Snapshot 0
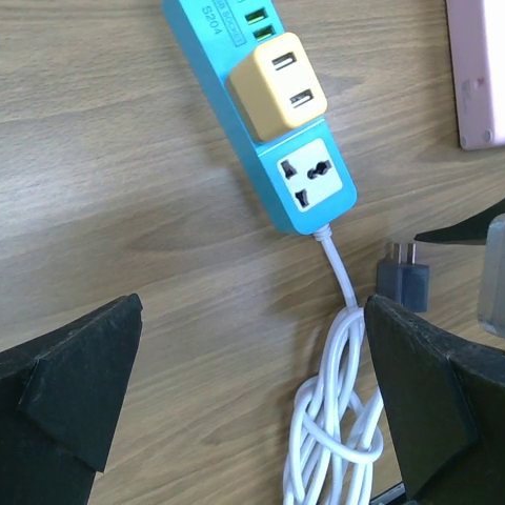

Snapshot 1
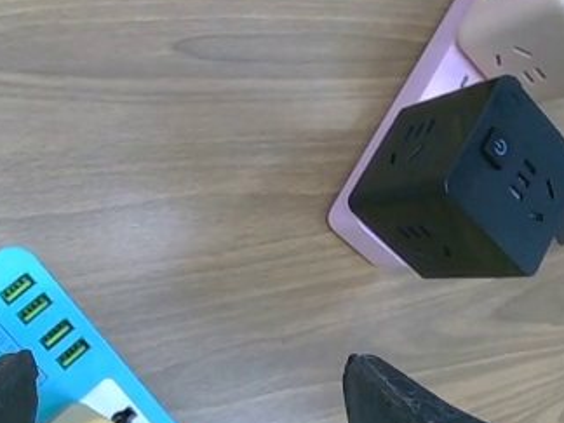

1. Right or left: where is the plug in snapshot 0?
right
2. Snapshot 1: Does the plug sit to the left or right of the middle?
right
